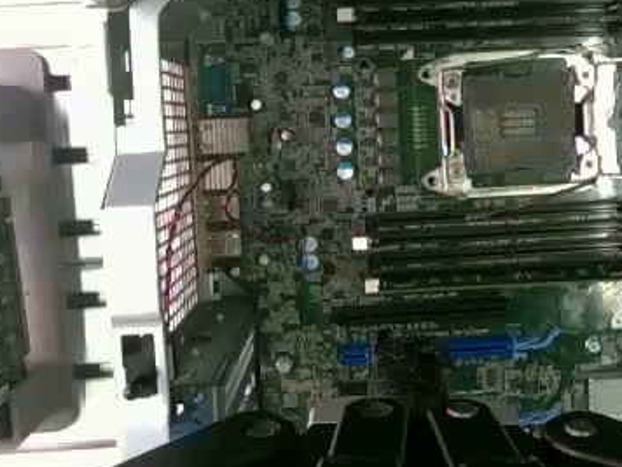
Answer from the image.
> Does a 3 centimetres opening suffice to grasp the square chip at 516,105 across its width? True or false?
False.
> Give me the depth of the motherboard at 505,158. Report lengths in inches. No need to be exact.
14 inches.
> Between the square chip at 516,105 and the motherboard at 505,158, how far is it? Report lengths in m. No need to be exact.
0.03 metres.
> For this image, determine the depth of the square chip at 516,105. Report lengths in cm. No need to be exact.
36 centimetres.
